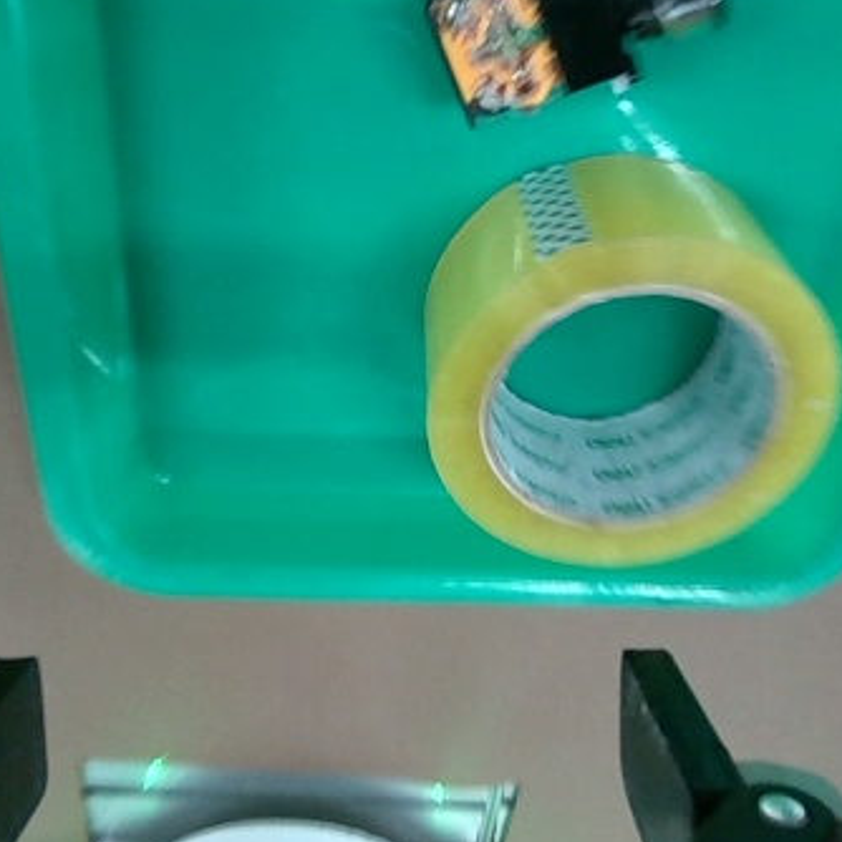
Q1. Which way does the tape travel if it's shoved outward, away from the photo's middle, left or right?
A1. Right

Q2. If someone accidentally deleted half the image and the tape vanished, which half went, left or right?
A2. Right

